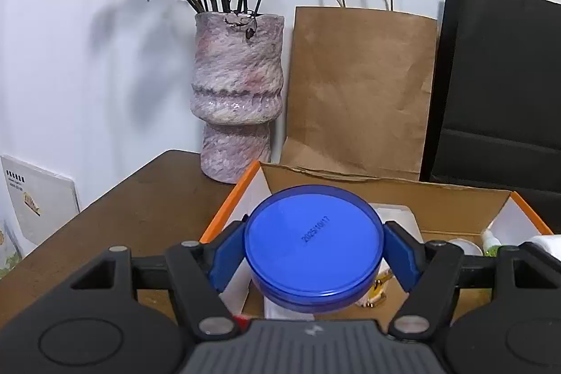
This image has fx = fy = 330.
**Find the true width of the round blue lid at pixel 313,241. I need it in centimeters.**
6.0 cm.

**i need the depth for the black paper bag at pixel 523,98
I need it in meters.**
0.378 m.

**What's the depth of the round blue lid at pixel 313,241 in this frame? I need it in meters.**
0.140 m.

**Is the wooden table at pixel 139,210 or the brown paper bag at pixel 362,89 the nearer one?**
The wooden table.

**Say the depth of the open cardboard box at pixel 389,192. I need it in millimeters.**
395 mm.

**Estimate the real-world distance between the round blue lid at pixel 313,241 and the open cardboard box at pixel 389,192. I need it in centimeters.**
27.1 cm.

